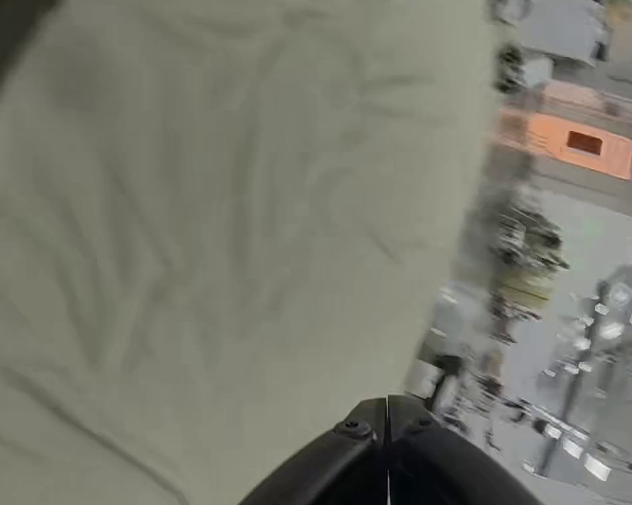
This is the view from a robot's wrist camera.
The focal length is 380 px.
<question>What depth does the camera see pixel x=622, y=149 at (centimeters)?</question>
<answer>557.5 cm</answer>
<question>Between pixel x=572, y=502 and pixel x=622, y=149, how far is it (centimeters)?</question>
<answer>671.6 cm</answer>
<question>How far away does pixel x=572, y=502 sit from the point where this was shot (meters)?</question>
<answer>4.097 m</answer>
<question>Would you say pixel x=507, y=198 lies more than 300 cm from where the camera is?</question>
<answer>yes</answer>
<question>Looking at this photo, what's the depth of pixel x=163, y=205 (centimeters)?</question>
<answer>28.0 cm</answer>
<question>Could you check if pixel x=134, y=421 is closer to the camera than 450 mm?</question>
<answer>yes</answer>
